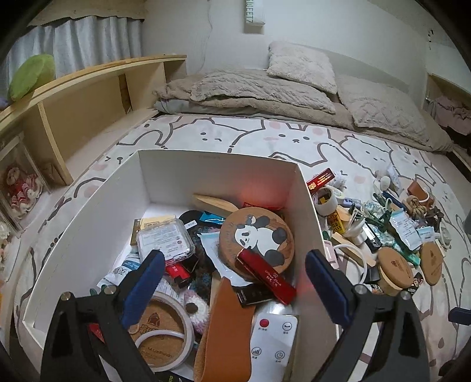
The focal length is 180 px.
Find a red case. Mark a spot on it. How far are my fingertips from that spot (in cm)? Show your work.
Where the fingertips would meet: pixel (233, 248), depth ≈ 13.1 cm
Red case: pixel (266, 275), depth ≈ 17.9 cm
Ahead = object depth - fingertip depth = 17.9 - 13.1 = 4.8 cm
Right of the fingertips ≈ 3.6 cm
Down from the fingertips ≈ 4.3 cm
Distance = sqrt(ahead^2 + right^2 + down^2) = sqrt(4.8^2 + 3.6^2 + 4.3^2) = 7.4 cm
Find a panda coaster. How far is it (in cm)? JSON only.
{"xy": [259, 238], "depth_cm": 21.9}
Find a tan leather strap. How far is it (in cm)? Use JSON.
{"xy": [227, 323], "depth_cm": 13.0}
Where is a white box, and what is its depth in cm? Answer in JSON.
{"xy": [97, 223], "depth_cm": 18.5}
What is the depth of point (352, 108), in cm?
68.4
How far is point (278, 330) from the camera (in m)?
0.132
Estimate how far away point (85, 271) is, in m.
0.155
